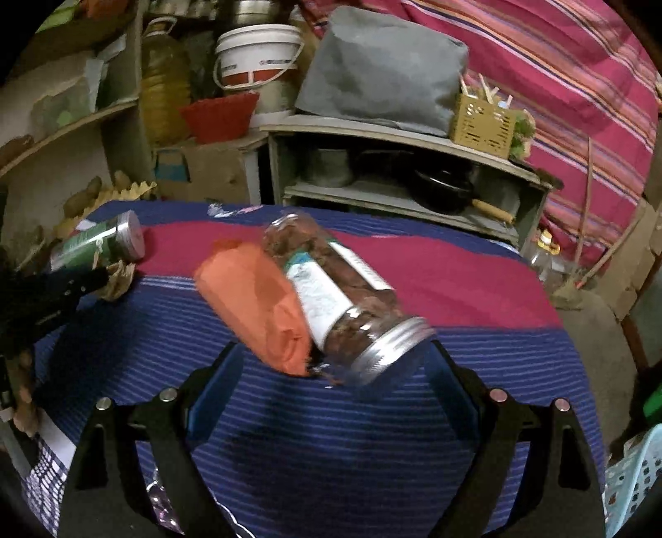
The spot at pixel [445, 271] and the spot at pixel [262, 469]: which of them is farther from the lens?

spot at pixel [445, 271]

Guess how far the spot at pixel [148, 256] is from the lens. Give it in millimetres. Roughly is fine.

237

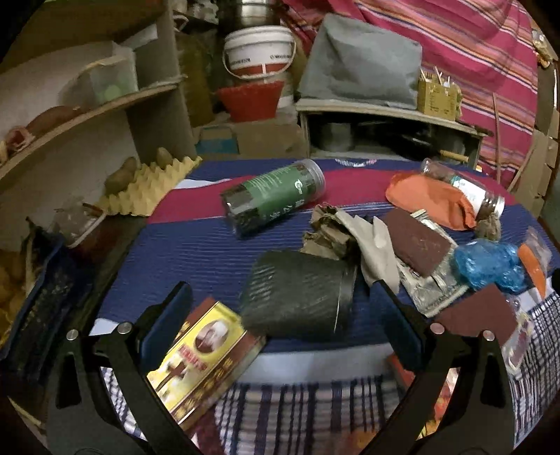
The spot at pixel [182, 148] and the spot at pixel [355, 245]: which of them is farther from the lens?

spot at pixel [182, 148]

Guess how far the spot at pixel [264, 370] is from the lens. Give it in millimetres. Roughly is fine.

135

